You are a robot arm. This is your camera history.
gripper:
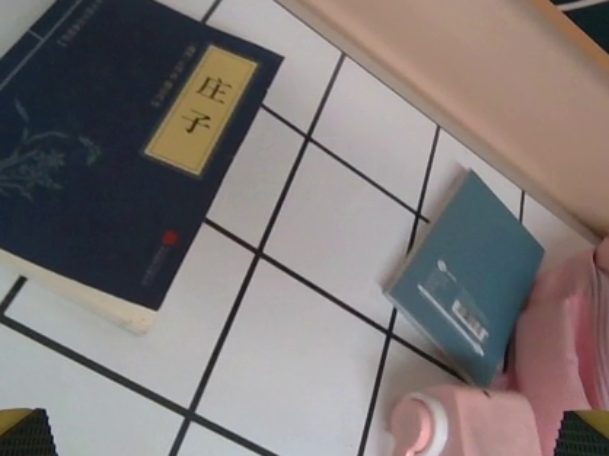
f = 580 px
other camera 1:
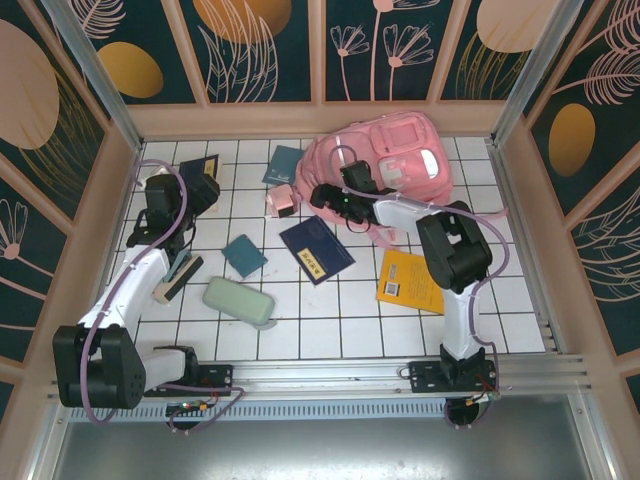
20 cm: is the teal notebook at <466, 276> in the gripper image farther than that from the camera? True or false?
true
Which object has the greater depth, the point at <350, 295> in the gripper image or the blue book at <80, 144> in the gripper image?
the point at <350, 295> in the gripper image
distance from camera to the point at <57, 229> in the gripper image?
about 25.9 cm
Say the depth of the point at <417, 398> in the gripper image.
about 31.1 cm
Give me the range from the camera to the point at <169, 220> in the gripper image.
about 27.7 cm
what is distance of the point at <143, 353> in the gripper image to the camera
about 27.9 cm
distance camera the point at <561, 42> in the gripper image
about 43.5 cm
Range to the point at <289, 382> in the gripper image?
about 31.4 cm
